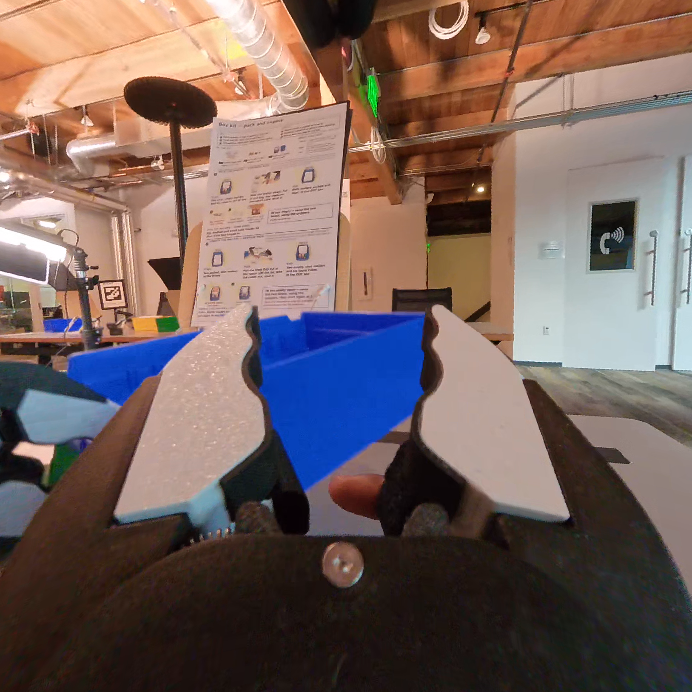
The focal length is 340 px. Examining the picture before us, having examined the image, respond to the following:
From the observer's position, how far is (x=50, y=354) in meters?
2.57

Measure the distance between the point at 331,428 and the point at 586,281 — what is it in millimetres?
4862

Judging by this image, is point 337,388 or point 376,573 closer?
point 376,573

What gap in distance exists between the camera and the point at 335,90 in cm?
233.1

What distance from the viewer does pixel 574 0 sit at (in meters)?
2.82

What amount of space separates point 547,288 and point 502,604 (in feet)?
16.03

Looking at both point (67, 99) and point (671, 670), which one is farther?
point (67, 99)

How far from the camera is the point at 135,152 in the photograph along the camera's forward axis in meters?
3.69

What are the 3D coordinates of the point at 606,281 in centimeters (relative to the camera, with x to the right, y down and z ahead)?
(305.9, -77.4, 401.8)

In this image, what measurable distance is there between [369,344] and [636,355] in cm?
508.3

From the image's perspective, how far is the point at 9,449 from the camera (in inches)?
7.99

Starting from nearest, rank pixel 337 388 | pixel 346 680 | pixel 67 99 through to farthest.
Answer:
pixel 346 680 → pixel 337 388 → pixel 67 99

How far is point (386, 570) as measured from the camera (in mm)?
51

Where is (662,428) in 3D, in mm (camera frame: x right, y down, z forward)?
(2151, 553, 2380)

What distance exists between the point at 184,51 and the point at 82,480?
4.22 metres

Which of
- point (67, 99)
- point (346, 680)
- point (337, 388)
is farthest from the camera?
point (67, 99)

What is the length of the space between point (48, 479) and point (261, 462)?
369mm

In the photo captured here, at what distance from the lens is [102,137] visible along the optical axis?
3.64 m

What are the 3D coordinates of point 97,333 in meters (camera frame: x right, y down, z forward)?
(-0.708, -0.038, 0.968)

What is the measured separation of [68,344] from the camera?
2.45m

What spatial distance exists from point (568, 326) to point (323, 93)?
3.75 m

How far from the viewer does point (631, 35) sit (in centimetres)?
314.0
